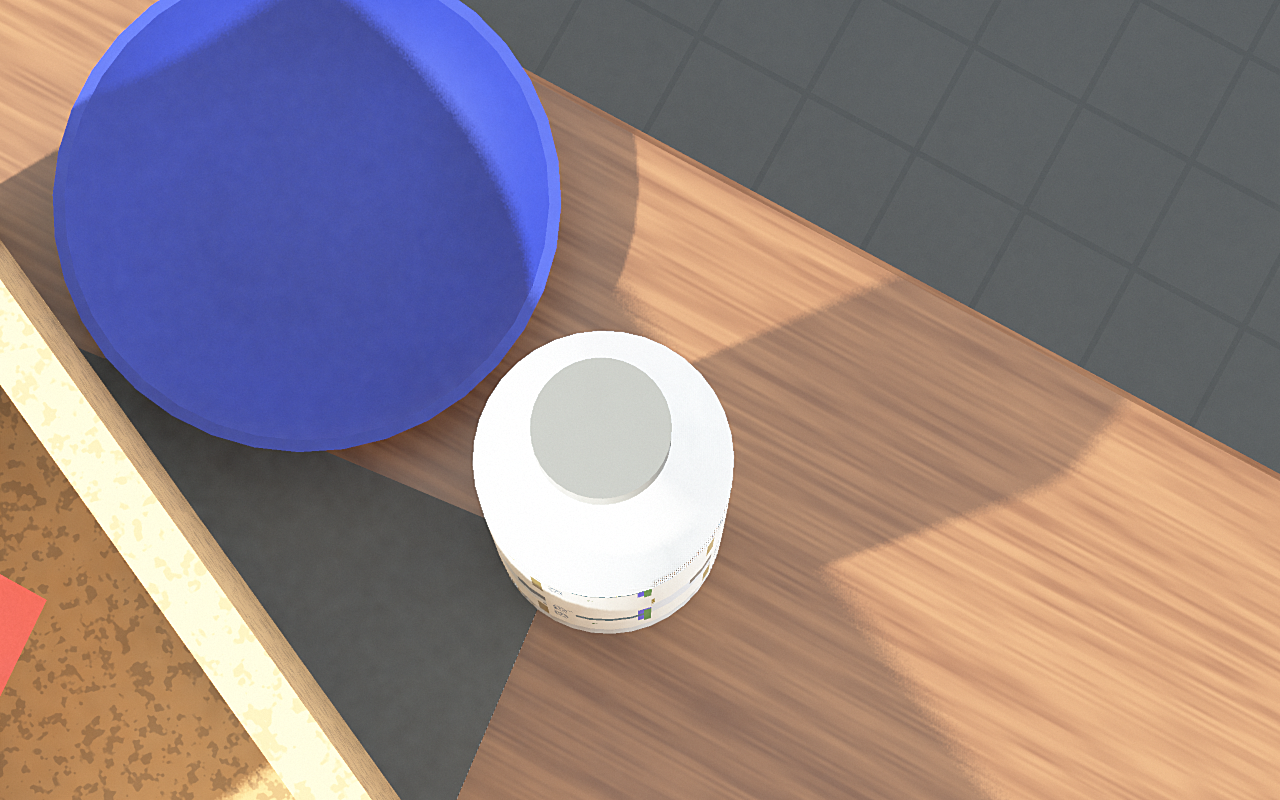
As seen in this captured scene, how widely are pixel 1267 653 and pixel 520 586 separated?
7.62 inches

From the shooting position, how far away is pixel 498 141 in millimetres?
1020

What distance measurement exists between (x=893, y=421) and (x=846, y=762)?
8.9 centimetres

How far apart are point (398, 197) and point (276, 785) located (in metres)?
0.154

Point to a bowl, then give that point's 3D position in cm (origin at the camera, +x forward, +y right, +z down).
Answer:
(306, 213), at (102.8, -8.6, -4.8)

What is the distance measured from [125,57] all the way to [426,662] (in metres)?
0.172

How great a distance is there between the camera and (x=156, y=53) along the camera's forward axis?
101.7 cm

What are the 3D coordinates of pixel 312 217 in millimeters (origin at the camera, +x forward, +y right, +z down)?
(1028, -85, -47)

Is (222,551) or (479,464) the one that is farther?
(222,551)

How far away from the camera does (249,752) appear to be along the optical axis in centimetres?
101.1

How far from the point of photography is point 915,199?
1.773m

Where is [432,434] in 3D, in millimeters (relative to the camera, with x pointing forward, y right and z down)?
(1026, -54, 9)

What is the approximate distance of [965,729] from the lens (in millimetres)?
1015

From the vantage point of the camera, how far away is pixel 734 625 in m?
1.019

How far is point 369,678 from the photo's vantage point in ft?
3.334

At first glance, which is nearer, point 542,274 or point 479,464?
point 479,464

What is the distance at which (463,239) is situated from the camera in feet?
3.363

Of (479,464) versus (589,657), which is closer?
(479,464)
